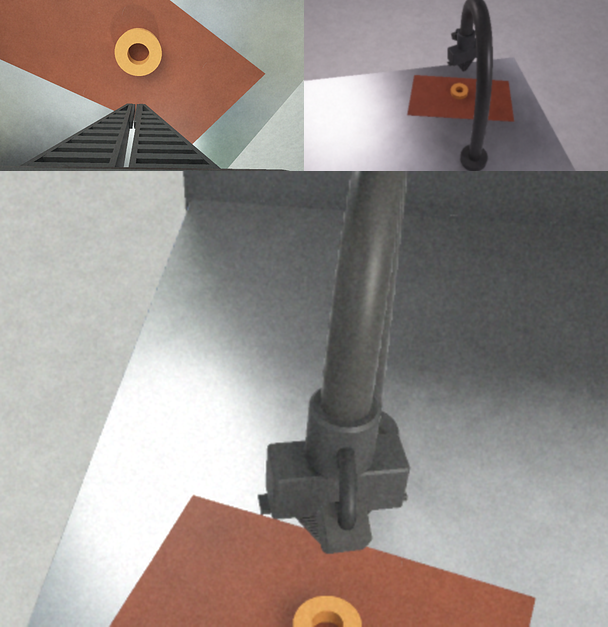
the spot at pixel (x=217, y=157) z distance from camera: 35.1 centimeters.
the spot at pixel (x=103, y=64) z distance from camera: 23.3 centimeters.
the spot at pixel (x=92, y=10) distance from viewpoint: 19.8 centimeters.
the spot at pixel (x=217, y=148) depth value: 33.8 centimeters.
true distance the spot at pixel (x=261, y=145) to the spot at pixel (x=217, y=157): 164.9 centimeters.
